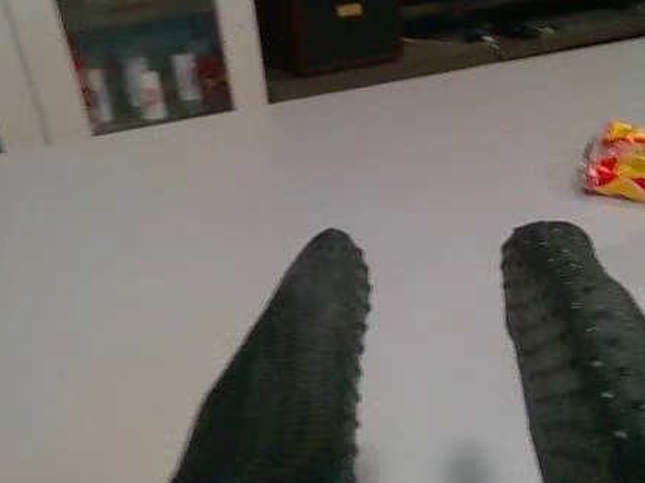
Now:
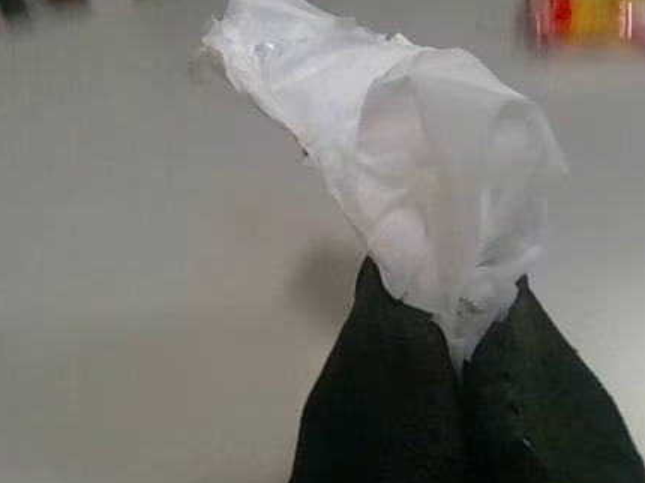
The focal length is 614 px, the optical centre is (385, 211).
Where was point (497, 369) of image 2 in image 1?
on the gripper
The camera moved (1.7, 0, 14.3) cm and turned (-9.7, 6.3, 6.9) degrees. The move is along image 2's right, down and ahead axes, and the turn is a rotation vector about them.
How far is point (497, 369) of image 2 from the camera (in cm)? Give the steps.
In image 1: it moves with the camera, so can't triangulate
Estimated depth ≈ 6.5 cm
